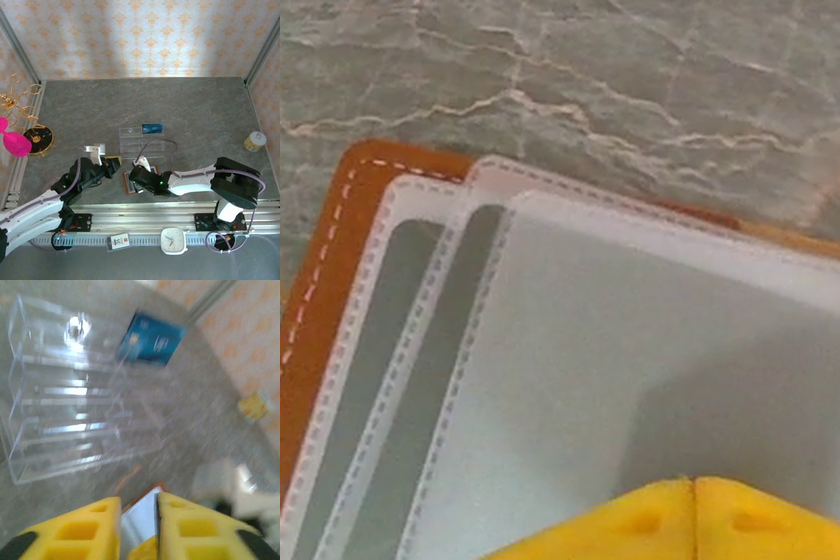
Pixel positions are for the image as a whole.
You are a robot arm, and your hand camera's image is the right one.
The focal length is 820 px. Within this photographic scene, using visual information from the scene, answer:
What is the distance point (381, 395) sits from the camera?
118 millimetres

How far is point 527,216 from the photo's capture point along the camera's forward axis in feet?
0.369

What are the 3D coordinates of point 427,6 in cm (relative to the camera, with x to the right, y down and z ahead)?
(-2.0, -4.2, 12.7)

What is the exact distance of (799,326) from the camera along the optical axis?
98 mm

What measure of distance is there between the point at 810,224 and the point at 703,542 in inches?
1.87

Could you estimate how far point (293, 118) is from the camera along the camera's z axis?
131 millimetres

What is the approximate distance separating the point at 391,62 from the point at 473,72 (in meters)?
0.013

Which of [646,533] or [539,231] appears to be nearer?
[646,533]

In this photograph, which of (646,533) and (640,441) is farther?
(640,441)

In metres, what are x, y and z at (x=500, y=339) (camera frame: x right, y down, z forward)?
(-0.007, 0.008, 0.111)

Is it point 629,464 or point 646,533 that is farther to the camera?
point 629,464

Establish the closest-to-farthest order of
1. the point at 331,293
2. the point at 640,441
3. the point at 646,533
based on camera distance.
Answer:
the point at 646,533, the point at 640,441, the point at 331,293

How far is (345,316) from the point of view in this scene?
0.122m

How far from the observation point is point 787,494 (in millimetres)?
97

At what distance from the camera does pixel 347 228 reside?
0.124m

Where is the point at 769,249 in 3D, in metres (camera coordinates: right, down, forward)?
(0.027, -0.004, 0.101)

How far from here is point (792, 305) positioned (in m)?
0.099

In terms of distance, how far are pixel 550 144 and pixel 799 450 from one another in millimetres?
54

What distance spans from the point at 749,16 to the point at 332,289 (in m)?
0.071

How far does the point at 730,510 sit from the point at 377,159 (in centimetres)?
7.3

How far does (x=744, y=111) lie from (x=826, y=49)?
14 mm

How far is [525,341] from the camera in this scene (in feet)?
0.360

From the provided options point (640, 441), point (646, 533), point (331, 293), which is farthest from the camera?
point (331, 293)
